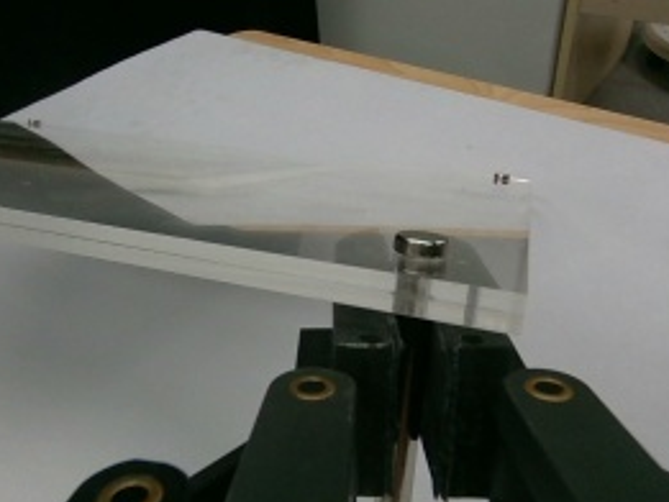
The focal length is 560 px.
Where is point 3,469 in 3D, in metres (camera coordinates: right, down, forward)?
(-0.124, 0.083, 0.210)

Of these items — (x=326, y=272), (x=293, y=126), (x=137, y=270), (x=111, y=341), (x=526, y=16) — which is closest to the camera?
(x=326, y=272)

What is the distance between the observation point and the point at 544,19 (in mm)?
1262

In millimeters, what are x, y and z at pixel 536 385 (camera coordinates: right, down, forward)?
(26, 17, 71)

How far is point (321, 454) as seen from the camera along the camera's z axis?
0.192 feet

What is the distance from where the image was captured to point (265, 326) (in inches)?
9.89

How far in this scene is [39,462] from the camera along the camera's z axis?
211mm

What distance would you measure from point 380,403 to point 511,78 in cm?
143.2

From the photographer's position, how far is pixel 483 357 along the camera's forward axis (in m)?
0.07

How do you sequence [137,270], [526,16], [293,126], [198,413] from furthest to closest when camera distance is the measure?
[526,16] > [293,126] > [137,270] > [198,413]

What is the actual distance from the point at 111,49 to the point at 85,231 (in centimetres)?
102.9

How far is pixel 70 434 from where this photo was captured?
21.8 cm

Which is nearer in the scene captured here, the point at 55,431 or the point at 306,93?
the point at 55,431

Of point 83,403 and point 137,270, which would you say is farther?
point 137,270

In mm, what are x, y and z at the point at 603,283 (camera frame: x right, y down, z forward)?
(122, 15, 249)

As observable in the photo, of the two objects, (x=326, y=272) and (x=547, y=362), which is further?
(x=547, y=362)

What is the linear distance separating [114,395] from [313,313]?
91 millimetres

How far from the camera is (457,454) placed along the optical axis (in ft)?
0.25

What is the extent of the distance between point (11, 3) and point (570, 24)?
43.44 inches

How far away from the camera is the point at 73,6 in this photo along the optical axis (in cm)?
92.7

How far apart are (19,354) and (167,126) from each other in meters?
0.21

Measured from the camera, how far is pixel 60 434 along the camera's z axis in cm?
21.9

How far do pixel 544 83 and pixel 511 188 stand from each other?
118.6cm
